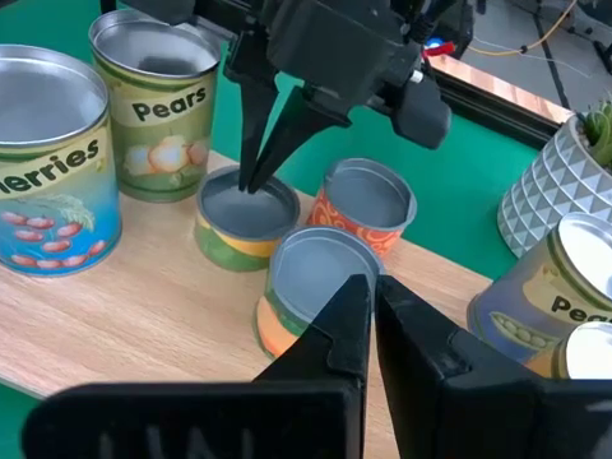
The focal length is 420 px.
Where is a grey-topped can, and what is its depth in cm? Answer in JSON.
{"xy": [585, 279], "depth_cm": 21.5}
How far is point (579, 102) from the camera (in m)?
2.993
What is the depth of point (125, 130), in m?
0.232
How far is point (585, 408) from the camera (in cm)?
3.6
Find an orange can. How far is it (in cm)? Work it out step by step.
Pixel: (366, 202)
Edges: (323, 184), (409, 223)
Size in pixels = √((409 - 323)² + (223 - 184)²) = 94 px
Real size ≈ 5.9 cm
Distance from the camera = focal length · real size / size in pixels = 420 · 5.9 / 94 = 26.4 cm
